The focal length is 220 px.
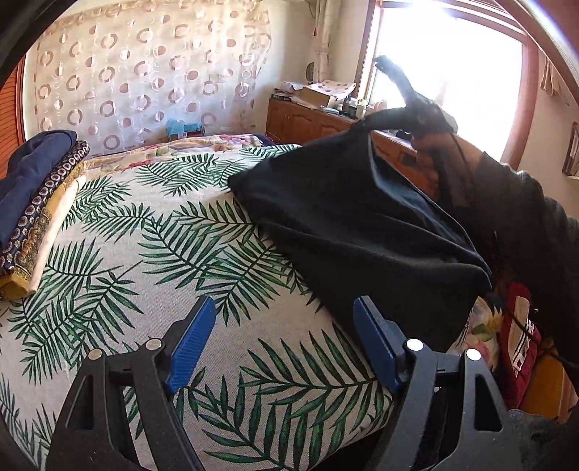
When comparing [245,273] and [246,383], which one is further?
[245,273]

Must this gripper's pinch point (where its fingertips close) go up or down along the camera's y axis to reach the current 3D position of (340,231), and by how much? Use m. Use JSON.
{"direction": "up", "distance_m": 0.046}

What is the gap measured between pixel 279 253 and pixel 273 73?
2.245 meters

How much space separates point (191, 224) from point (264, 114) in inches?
85.00

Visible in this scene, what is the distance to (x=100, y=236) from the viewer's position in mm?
193

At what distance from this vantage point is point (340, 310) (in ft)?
0.576

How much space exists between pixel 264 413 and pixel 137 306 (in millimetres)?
126

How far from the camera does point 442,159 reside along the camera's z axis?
0.211m

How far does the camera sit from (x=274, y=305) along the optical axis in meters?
0.177

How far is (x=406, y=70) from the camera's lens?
119.2 cm

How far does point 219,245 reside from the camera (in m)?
0.218

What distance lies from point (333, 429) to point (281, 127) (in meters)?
2.179

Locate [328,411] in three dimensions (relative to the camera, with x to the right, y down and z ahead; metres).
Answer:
(0.030, 0.112, 0.116)

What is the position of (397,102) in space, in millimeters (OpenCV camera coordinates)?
(934, -1155, 1398)

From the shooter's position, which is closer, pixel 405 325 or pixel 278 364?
pixel 278 364

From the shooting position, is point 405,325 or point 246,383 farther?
point 405,325

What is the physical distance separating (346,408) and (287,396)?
0.042 metres

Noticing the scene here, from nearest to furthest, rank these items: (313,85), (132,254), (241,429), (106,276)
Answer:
(241,429), (106,276), (132,254), (313,85)

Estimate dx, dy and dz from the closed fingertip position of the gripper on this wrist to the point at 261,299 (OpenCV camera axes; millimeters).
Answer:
(-18, 12, 48)

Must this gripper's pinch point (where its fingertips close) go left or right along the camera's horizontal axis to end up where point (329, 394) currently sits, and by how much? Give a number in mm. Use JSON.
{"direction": "right", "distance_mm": 32}

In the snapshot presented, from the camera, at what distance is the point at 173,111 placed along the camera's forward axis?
150.5 cm

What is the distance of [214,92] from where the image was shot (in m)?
1.583

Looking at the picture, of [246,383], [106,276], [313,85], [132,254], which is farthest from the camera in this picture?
[313,85]

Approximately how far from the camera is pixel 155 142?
1.579m

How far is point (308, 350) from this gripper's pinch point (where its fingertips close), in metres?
0.053

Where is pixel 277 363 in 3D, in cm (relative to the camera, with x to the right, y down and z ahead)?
(-0.4, 8.4, 14.0)

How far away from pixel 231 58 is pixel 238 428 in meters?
2.217
